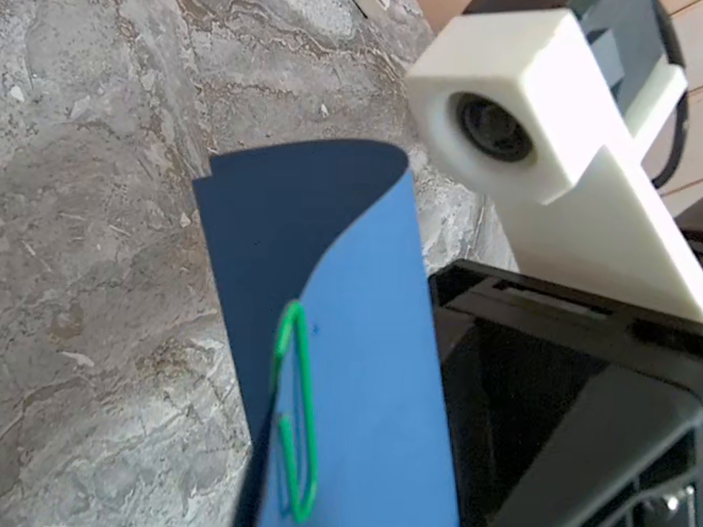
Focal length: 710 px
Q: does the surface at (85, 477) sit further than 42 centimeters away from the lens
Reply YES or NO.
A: NO
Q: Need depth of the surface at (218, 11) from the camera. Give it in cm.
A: 36.9
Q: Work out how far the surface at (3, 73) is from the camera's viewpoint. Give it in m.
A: 0.262
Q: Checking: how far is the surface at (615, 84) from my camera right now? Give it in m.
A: 0.150
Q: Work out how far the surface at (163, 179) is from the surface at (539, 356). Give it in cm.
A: 19.2
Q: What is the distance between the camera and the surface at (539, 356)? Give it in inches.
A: 7.1
